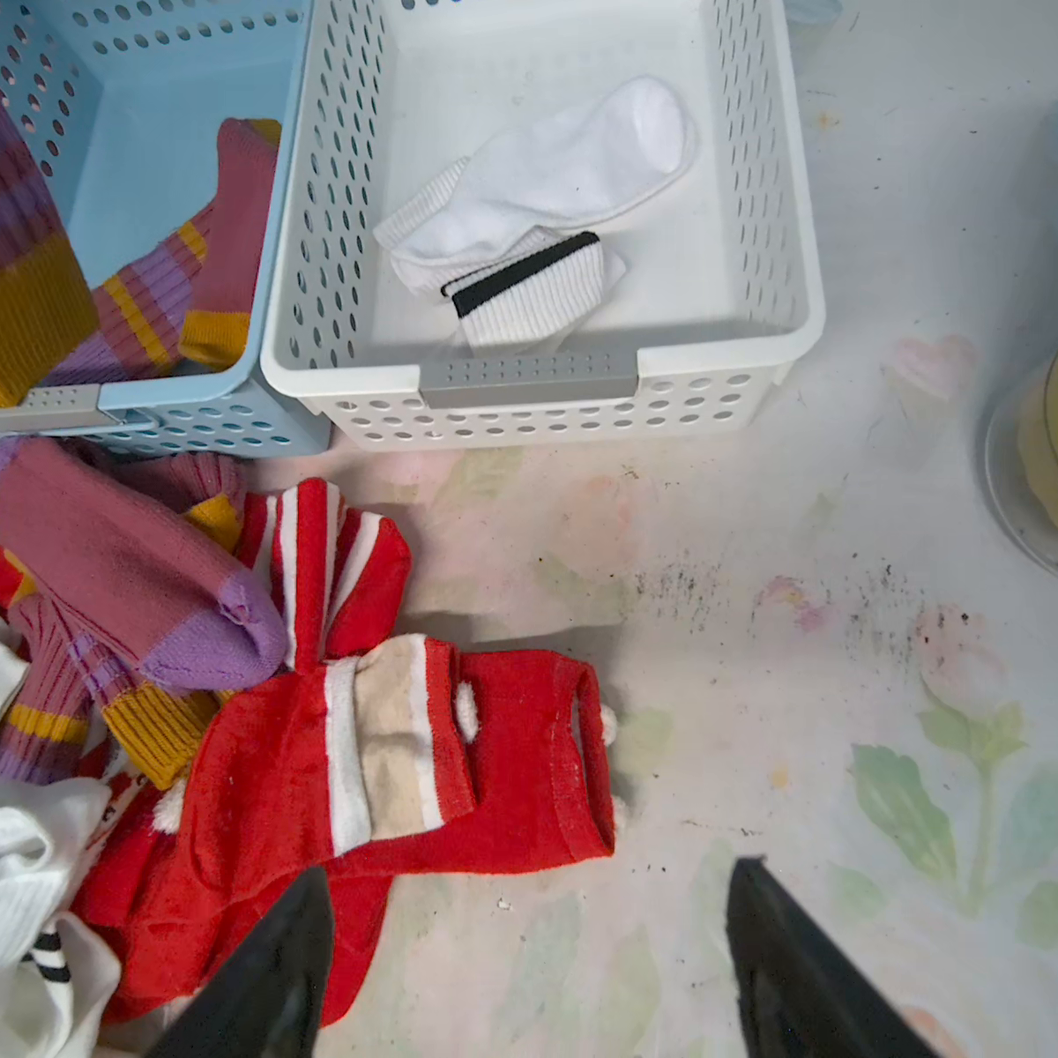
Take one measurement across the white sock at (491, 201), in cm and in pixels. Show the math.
Real span ≈ 18.3 cm
Edge pixels: (384, 245), (689, 121)
Span in the image = √((689 - 384)² + (245 - 121)²) = 329 px
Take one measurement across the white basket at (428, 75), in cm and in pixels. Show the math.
Real span ≈ 21.3 cm
Edge pixels: (281, 224), (811, 224)
Span in the image = 811 - 281 = 530 px
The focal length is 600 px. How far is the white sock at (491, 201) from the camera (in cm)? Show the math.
Distance from the camera = focal length × real span / span in the image = 600 × 18.3 / 329 = 33.4 cm
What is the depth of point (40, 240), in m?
0.200
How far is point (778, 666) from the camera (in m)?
0.260
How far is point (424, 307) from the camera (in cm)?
33.1
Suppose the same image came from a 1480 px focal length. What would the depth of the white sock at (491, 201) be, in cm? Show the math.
Distance from the camera = focal length × real span / span in the image = 1480 × 18.3 / 329 = 82.3 cm
